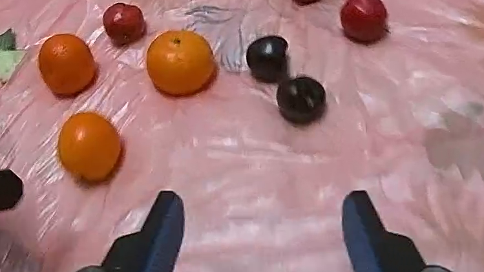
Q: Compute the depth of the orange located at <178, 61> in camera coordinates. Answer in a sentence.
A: The orange located at <178, 61> appears at a camera distance of 24 cm.
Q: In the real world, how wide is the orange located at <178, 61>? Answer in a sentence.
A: Edge to edge, the orange located at <178, 61> spans 4 cm.
